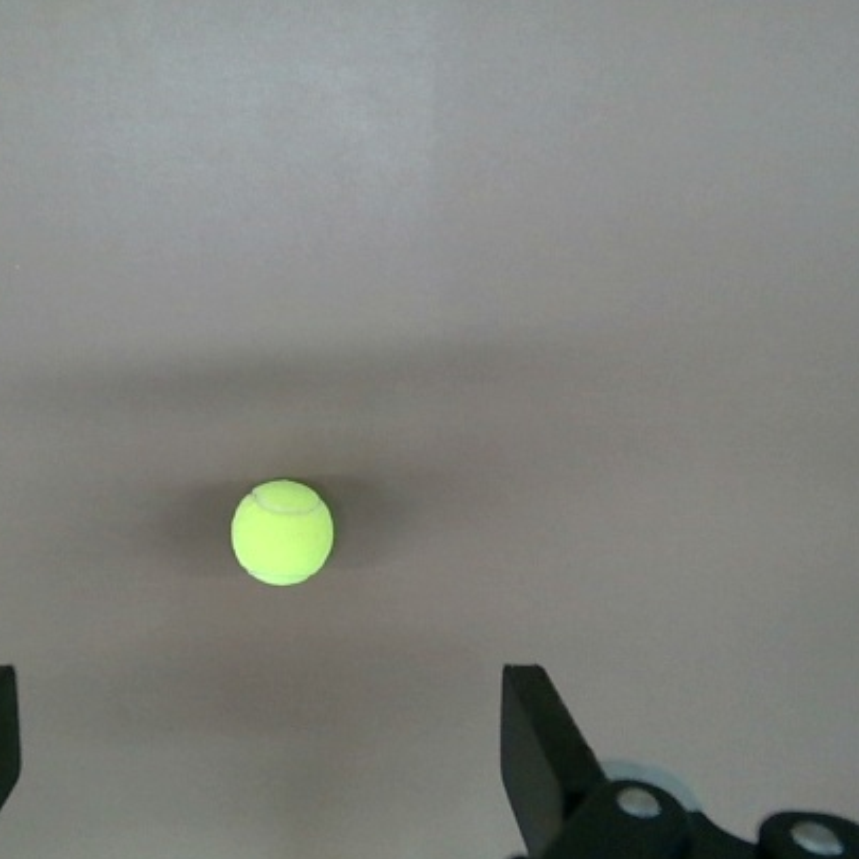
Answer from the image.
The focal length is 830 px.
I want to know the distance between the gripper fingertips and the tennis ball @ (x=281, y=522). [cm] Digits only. 31.9
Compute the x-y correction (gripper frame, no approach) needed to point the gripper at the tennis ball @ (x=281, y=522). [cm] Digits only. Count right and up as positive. -1.0, -5.4
